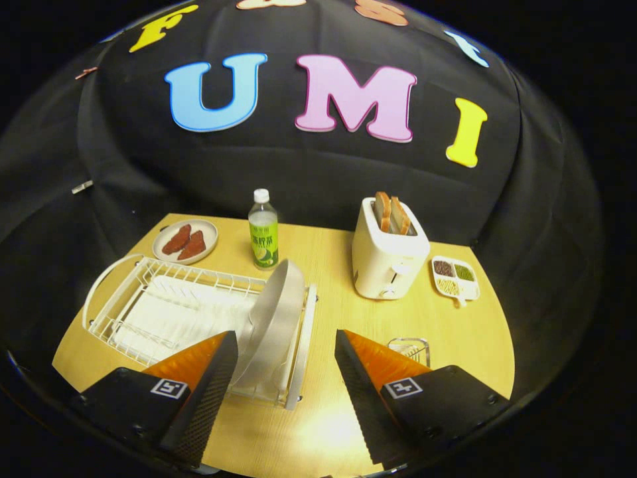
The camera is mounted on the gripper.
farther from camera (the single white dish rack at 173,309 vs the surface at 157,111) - the surface at 157,111
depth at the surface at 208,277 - 42.9 centimetres
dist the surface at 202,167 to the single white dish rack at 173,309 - 50.2 centimetres
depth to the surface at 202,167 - 59.1 centimetres
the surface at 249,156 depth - 57.9 centimetres
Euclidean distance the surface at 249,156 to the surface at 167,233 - 36.3 centimetres
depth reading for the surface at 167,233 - 53.6 centimetres
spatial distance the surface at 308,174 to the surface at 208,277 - 43.4 centimetres
